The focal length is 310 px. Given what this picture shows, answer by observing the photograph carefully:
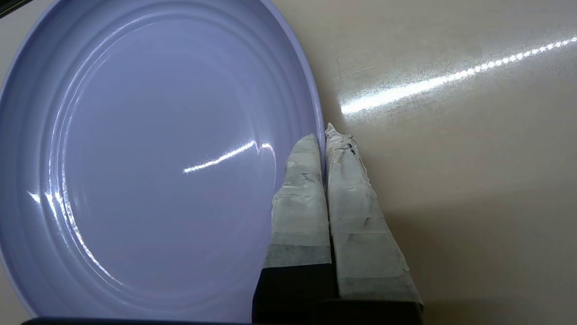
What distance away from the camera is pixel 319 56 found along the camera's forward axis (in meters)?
0.147

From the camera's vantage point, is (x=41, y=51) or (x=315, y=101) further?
(x=41, y=51)

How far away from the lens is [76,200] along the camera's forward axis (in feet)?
0.625

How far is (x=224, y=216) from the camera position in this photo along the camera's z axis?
0.166m

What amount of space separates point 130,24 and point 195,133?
0.248ft

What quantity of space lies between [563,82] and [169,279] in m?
0.201

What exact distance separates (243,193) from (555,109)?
5.45 inches

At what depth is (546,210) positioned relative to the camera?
0.386 feet

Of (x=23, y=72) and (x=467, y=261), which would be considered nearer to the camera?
(x=467, y=261)

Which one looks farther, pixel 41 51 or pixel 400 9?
pixel 41 51

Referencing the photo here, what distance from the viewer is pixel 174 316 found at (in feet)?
0.535

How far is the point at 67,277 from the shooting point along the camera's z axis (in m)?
0.181

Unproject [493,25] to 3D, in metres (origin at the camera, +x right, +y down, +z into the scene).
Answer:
(0.083, -0.055, 0.124)

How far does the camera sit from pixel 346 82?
0.142 m

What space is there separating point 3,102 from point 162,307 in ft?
0.480

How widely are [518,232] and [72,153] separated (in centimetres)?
23.4

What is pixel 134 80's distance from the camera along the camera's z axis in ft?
0.602

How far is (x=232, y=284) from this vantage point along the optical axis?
0.519ft

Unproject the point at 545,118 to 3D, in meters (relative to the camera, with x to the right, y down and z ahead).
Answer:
(0.099, -0.017, 0.118)

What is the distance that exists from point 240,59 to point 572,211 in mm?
156

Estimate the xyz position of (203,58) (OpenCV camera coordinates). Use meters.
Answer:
(-0.046, -0.056, 0.171)
